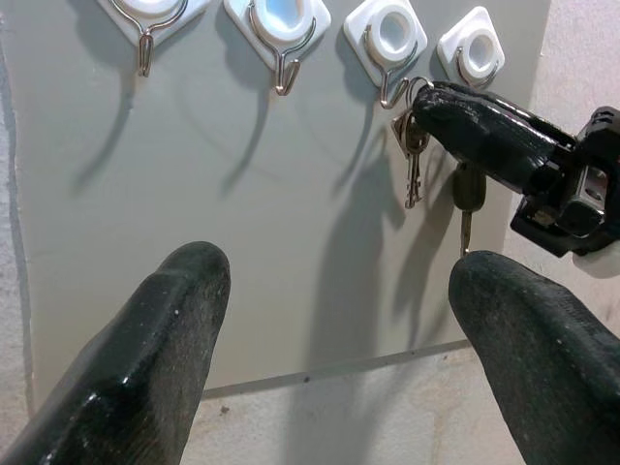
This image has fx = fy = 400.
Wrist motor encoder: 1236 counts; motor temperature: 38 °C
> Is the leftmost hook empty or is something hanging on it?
The leftmost hook is empty.
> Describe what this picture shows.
A black robotic gripper reaches toward keys near a row of white-backed metal hooks on a grey panel, with two dark gripper fingers in the foreground.
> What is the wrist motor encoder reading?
1236 counts
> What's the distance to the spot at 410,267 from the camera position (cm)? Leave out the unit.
25.9
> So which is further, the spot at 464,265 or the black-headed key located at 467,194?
black-headed key located at 467,194
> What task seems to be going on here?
Handling keys at a row of hooks
